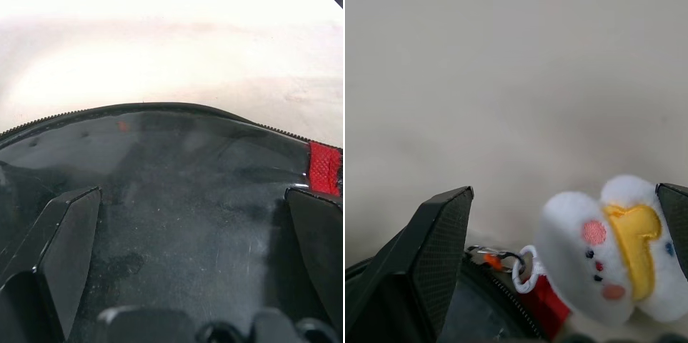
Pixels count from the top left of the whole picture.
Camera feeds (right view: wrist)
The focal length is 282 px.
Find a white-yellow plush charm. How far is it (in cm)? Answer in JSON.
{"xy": [614, 250], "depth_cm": 11.0}
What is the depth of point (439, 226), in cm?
7.2
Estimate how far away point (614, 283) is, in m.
0.108
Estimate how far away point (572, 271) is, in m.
0.114
